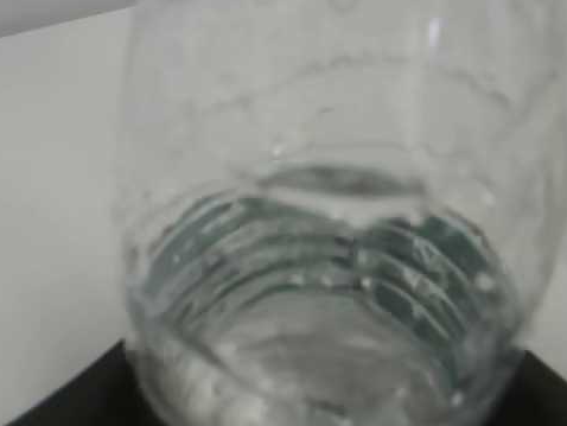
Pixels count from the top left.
Prompt: What's the camera depth reading for the spot at pixel (x=542, y=267) in centimetres? Tell me briefly.
Response: The depth is 21.2 centimetres.

Prompt: Distance from camera to the spot at pixel (x=100, y=86) minus distance to the spot at pixel (x=125, y=377): what is it in centimetres? Tell me briefly.
Response: by 22.9 centimetres

Prompt: Of the spot at pixel (x=33, y=209) and the spot at pixel (x=51, y=385), which lies nearer to the camera? Tell me briefly.
Response: The spot at pixel (x=51, y=385) is in front.

Prompt: Compute the norm of the vector from the spot at pixel (x=33, y=209) to the spot at pixel (x=125, y=377). (Unit: centimetres) Tell me briefly.
Response: approx 16.2 centimetres

Prompt: what is distance of the spot at pixel (x=59, y=116) to the camera
(Unit: centimetres) Tell me briefly.
Response: The spot at pixel (x=59, y=116) sits about 29.7 centimetres away.

Prompt: In this picture, how far from the camera is the spot at pixel (x=95, y=107) in centimetres? Tell me briefly.
Response: About 30.6 centimetres.

Prompt: Next, the distance between the spot at pixel (x=51, y=385) and the spot at pixel (x=59, y=116). (Unit: centimetres) Tell me briefly.
Response: Straight line: 16.4 centimetres.

